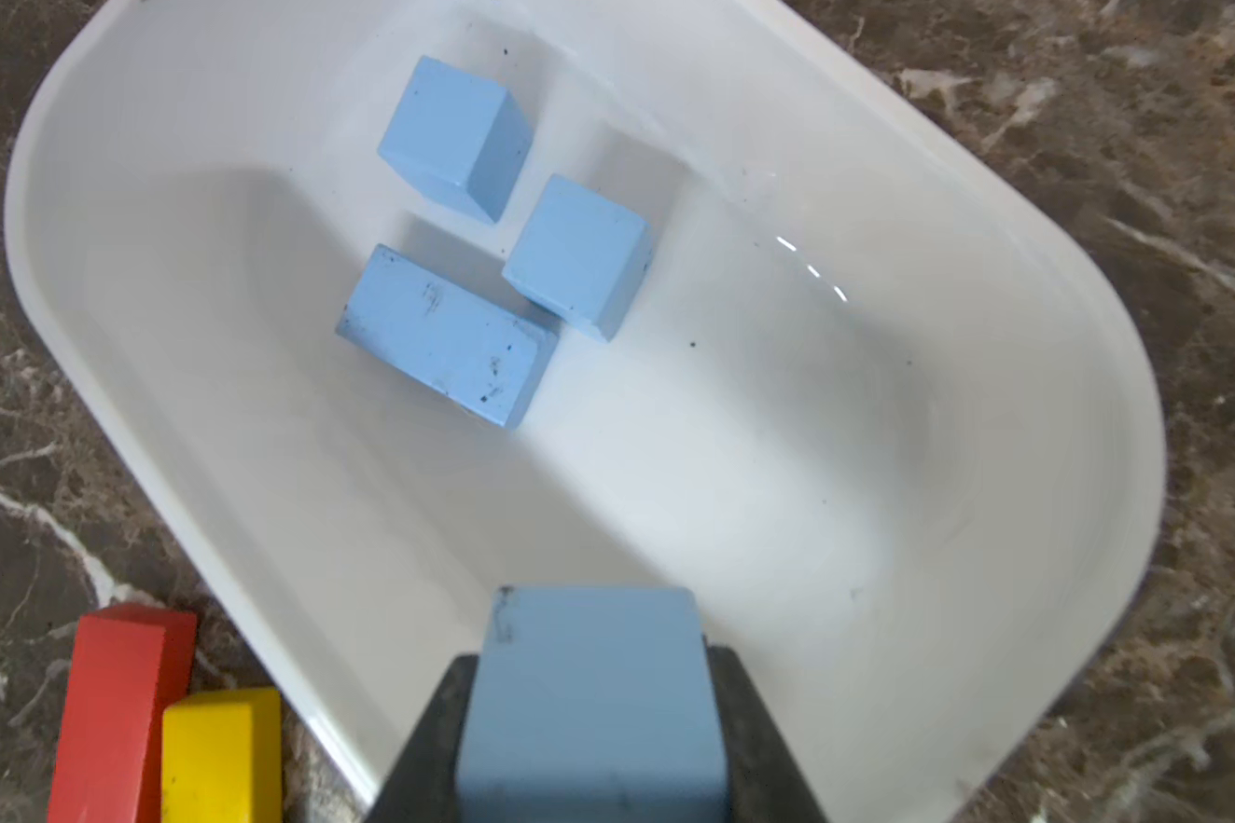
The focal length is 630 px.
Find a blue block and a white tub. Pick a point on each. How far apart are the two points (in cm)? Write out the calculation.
Blue block: at (590, 703), depth ≈ 7.6 cm
White tub: at (1007, 239), depth ≈ 12.1 cm
Offset in the image plane ≈ 9.9 cm
Depth offset = 12.1 - 7.6 = 4.5 cm
Total distance = sqrt(offset in the image plane^2 + depth offset^2) = sqrt(9.9^2 + 4.5^2) = 10.9 cm
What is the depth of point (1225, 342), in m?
0.168
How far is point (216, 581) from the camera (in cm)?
13.0
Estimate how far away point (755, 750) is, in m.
0.072
